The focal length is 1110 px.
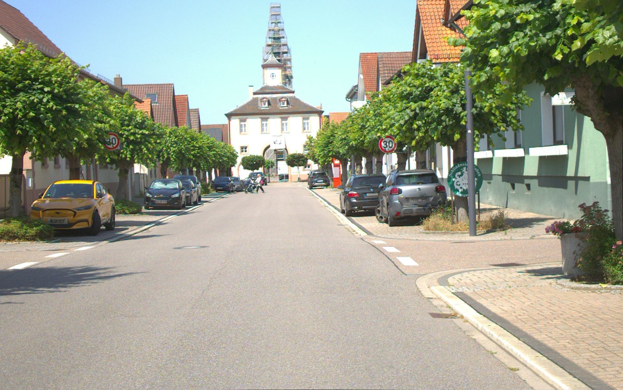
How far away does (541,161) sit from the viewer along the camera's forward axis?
3426 centimetres

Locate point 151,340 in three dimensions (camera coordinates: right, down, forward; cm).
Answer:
(-145, 136, 1022)

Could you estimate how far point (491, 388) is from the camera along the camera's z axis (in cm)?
813

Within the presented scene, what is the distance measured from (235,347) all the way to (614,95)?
22.9 feet

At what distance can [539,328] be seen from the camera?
11011mm

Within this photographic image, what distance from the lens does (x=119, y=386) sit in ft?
26.3

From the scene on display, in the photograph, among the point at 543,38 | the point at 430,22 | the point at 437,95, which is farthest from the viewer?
the point at 430,22

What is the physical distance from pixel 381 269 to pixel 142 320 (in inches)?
249

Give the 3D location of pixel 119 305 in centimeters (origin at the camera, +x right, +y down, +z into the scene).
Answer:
(-228, 136, 1334)

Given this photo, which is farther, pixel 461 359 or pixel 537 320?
pixel 537 320

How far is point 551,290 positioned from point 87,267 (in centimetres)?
841

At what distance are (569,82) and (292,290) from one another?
450 cm

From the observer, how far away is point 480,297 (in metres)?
13.9

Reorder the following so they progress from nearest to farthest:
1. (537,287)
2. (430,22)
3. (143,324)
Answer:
(143,324), (537,287), (430,22)

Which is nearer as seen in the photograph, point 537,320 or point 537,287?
point 537,320

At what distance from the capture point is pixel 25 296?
14891mm

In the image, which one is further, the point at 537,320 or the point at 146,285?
the point at 146,285

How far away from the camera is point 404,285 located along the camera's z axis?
15.5 metres

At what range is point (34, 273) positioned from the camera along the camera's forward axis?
18.3m

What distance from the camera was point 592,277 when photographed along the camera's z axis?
48.6 feet

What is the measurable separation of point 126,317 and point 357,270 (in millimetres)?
5820

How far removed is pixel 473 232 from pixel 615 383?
64.5 feet

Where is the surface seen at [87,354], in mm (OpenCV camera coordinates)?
(-1946, 1416, 9726)
